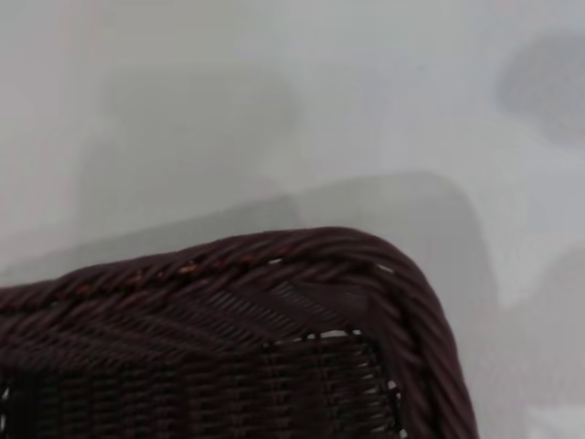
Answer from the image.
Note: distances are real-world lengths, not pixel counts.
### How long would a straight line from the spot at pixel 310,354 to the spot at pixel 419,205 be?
My estimate is 0.092 meters.

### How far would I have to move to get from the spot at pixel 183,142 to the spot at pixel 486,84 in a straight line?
Roughly 0.164 meters in a straight line.

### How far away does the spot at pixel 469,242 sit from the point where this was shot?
About 0.276 meters.

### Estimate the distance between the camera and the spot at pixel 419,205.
I'd estimate 0.280 meters.

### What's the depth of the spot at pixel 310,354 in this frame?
Somewhere near 0.265 meters.

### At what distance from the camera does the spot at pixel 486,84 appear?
The camera is 0.289 meters from the spot at pixel 486,84.

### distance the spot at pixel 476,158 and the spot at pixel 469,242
Around 0.043 meters, point to point.

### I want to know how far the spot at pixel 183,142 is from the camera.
Estimated at 0.304 meters.

